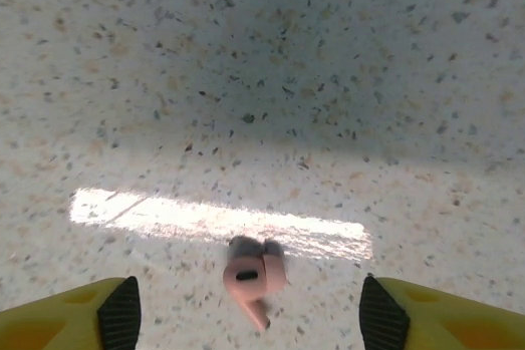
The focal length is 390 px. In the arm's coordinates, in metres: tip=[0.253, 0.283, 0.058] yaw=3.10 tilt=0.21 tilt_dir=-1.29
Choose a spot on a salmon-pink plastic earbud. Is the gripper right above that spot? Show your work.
Salmon-pink plastic earbud: pixel (252, 277)
Where the gripper would land: (257, 213)
Error right in the image ≈ -0.001 m
Error up in the image ≈ -0.019 m
Image right, in the arm's axes = (cos(yaw), sin(yaw)) = (cos(3.10), sin(3.10)) = (-0.999, 0.042)
Image up, in the arm's axes = (-sin(yaw), cos(yaw)) = (-0.042, -0.999)
Move = error right · image right + error up · image up = -0.001 · (-0.999, 0.042) + (-0.019) · (-0.042, -0.999) = (0.002, 0.019) m
Target = tip + move = (0.253, 0.283) + (0.002, 0.019) = (0.255, 0.302) m
Length of the move = √(0.002² + 0.019²) = 0.019 m
Lined up (within 0.02 m)? 0.019 < 0.02, so yes
